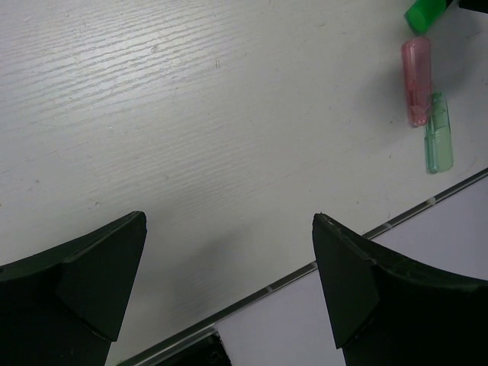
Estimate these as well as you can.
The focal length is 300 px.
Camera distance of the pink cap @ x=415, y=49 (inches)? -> 11.3 inches
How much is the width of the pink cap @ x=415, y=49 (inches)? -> 1.1 inches
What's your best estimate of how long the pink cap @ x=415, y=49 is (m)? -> 0.085 metres
